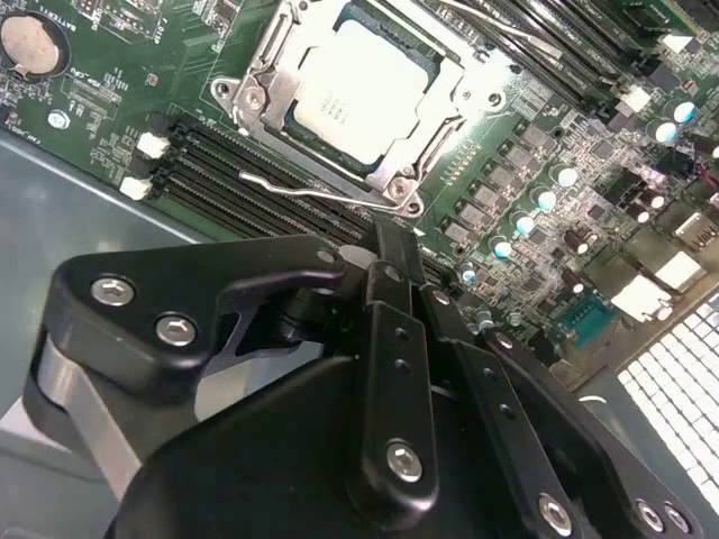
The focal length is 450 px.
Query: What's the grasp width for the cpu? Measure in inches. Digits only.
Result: 1.9
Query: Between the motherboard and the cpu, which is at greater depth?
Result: motherboard
